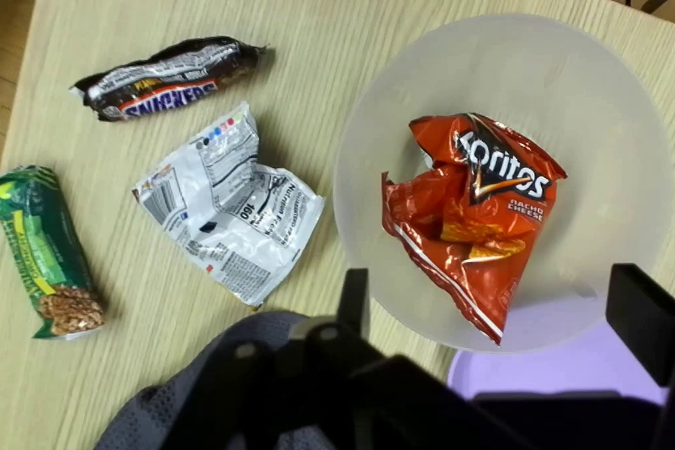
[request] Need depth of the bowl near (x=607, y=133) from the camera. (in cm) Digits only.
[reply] 33.5
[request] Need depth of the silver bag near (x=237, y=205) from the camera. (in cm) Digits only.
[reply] 34.9
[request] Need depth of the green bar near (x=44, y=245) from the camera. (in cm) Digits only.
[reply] 36.8
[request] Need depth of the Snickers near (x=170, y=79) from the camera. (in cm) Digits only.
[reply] 34.7
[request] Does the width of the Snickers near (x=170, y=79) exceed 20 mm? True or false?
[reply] True
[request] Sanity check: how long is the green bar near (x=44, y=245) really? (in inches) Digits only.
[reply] 5.4
